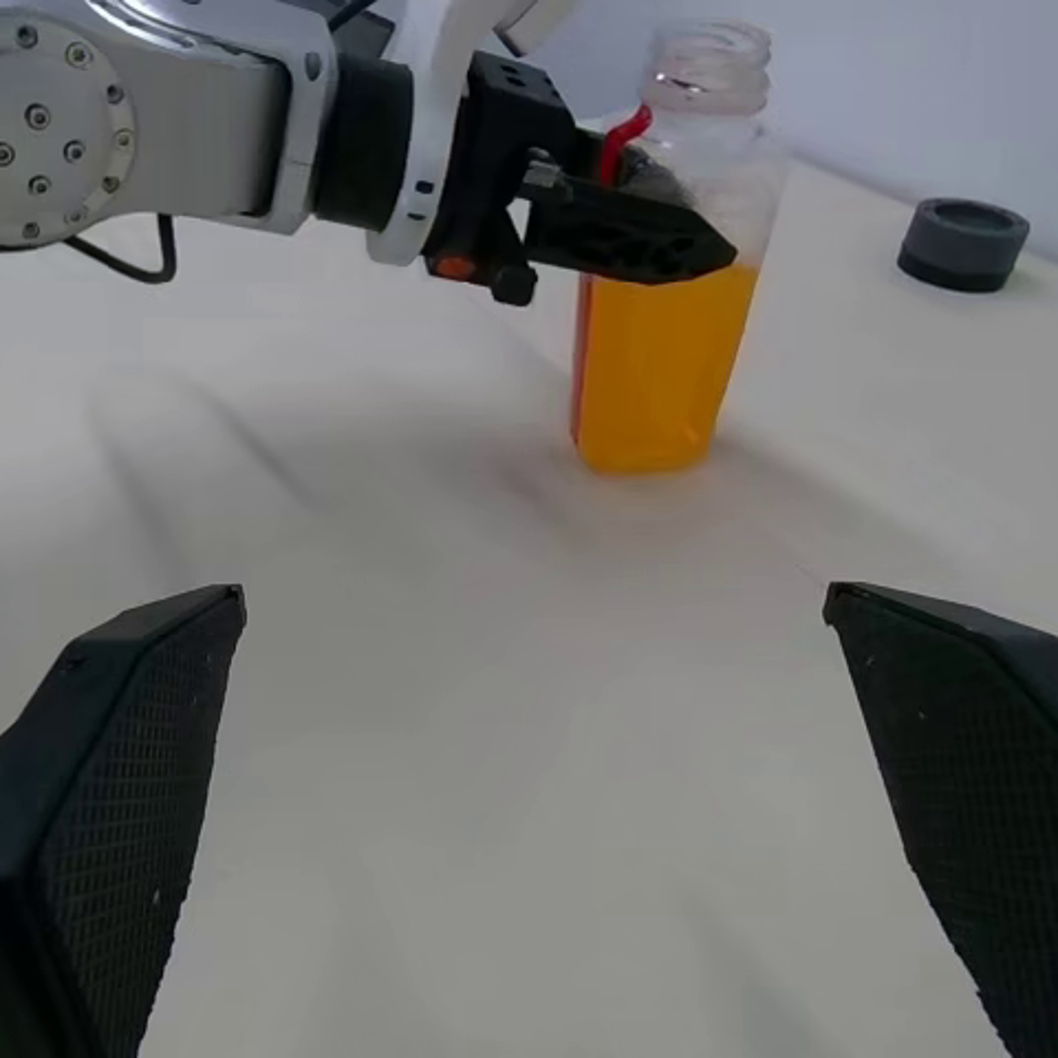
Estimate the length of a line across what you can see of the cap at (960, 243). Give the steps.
Physical span ≈ 6.1 cm
Endpoints: (910, 227), (1015, 262)
Span in pixels = sqrt((1015 - 910)^2 + (262 - 227)^2) = 111 px
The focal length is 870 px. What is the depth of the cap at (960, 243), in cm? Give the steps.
Depth = focal length * physical span / span in pixels = 870 * 6.1 / 111 = 47.8 cm
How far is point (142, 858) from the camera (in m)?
0.07
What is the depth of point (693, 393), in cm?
33.2
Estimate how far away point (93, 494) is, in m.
0.32
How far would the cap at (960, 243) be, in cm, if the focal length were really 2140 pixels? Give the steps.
Depth = focal length * physical span / span in pixels = 2140 * 6.1 / 111 = 117.6 cm
